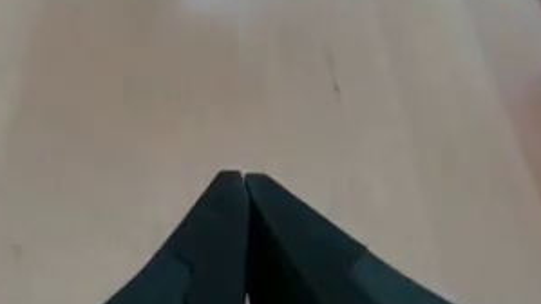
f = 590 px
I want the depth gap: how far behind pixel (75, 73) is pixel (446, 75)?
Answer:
~6.3 centimetres.
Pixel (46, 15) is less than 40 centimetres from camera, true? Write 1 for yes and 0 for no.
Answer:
1
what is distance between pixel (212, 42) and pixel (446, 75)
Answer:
~10.2 centimetres.
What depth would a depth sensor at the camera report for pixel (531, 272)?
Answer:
~21.0 centimetres.
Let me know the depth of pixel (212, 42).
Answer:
~22.9 centimetres.
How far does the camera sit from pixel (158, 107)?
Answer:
~20.1 centimetres.
